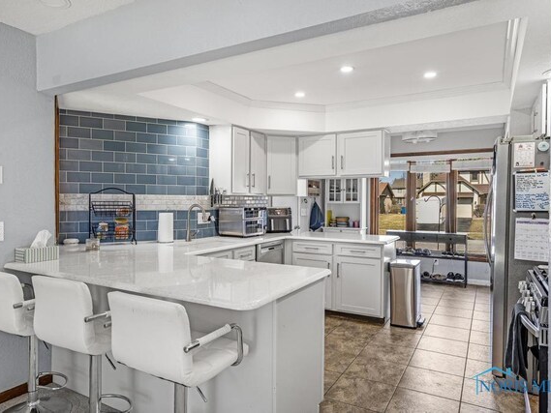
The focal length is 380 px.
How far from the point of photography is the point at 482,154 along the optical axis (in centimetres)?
583

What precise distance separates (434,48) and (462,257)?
3.93 metres

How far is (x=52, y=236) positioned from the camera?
2.74m

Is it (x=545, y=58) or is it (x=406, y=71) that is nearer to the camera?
(x=545, y=58)

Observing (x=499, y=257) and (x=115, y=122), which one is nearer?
(x=499, y=257)

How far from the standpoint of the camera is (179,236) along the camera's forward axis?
4.09 m

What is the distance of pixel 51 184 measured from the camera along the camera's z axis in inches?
108

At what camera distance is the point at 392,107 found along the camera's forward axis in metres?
4.50

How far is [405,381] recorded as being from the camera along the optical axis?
277cm

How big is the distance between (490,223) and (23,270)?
135 inches

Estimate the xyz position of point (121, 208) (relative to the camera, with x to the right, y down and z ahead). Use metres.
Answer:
(-1.51, 0.02, 3.65)

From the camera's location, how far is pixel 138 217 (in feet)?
12.4

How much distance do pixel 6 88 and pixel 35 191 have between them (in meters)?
0.71

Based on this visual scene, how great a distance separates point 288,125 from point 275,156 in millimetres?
471

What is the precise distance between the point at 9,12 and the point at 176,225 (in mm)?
2345

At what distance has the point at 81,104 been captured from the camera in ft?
10.5

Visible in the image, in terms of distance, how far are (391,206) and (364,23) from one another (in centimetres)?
533

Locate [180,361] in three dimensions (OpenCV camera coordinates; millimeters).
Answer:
(-374, 610, 1470)

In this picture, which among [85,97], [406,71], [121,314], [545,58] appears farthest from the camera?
[406,71]

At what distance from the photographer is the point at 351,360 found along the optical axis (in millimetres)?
3118

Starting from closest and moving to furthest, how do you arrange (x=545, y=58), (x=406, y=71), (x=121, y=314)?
(x=121, y=314) → (x=545, y=58) → (x=406, y=71)

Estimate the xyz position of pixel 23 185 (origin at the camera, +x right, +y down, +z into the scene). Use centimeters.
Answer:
(-174, -15, 257)

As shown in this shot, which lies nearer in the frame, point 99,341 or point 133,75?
point 99,341
